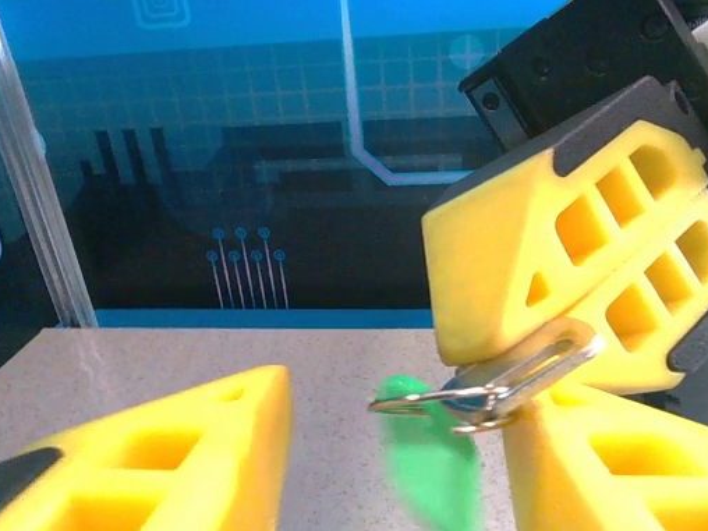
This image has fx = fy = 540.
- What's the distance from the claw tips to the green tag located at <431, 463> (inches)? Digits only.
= 0.5
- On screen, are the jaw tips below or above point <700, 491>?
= above
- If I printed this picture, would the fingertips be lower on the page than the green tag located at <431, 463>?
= no
